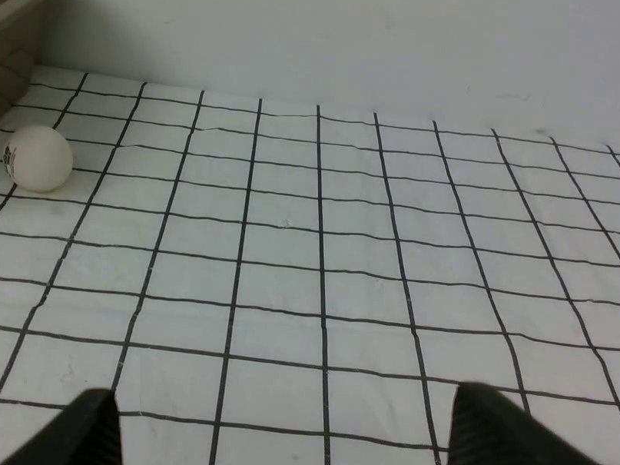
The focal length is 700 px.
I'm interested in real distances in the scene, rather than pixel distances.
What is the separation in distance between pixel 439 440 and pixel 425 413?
0.049 feet

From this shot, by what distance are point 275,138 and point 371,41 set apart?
11.1 centimetres

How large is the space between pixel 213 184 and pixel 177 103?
12.4cm

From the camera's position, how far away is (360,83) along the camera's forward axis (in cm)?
57.3

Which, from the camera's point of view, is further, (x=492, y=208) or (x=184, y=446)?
(x=492, y=208)

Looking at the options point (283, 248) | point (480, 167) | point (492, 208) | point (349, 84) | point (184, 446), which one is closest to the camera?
point (184, 446)

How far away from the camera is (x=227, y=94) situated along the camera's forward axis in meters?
0.58

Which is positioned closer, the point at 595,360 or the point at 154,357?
the point at 154,357

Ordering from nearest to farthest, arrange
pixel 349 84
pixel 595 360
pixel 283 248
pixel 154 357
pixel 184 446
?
pixel 184 446
pixel 154 357
pixel 595 360
pixel 283 248
pixel 349 84

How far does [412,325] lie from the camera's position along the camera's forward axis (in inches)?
14.52

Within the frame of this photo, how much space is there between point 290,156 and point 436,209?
0.11 m

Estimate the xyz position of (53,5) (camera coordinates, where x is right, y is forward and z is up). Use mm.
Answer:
(-201, 543, 178)

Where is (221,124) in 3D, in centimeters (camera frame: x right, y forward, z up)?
(-6.8, 53.3, 8.3)

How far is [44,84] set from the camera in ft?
1.78

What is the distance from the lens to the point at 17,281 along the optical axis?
350 mm

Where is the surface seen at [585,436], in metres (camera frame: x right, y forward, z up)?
(0.125, 0.324, -0.093)

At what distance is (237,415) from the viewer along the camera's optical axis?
301 millimetres

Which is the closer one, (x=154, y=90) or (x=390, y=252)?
(x=390, y=252)

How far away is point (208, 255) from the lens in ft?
1.29

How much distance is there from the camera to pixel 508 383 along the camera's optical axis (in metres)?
0.34

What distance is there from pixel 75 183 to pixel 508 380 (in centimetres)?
28.1

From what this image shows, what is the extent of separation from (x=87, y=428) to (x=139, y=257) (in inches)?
11.51

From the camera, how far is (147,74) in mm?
574
